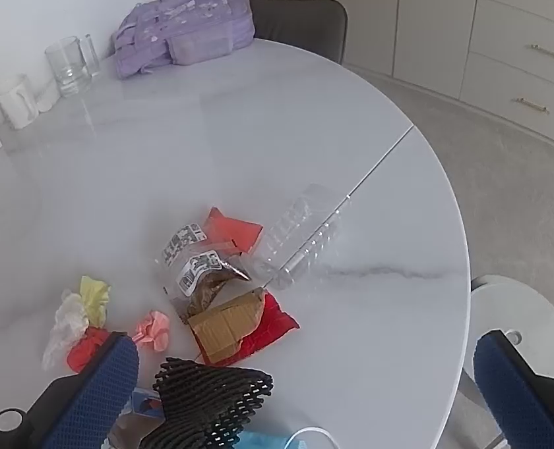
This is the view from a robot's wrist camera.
(1) The surface at <550, 18> — depth in cm? Number only.
Solution: 130.6
(2) Is the surface at <152, 343> nearer to the point the photo was taken from than the surface at <534, 390>? (Y/N)
Solution: N
(3) I'd like to know which is nearer the camera: the surface at <210, 187> or the surface at <252, 434>.
Solution: surface at <252, 434>
(4) I want to know how far the surface at <455, 374> is from the camera. Use cm. Number only.
Solution: 35.3
(5) Need depth of the surface at <89, 299> from the camera. Use cm. Number only.
Solution: 42.4
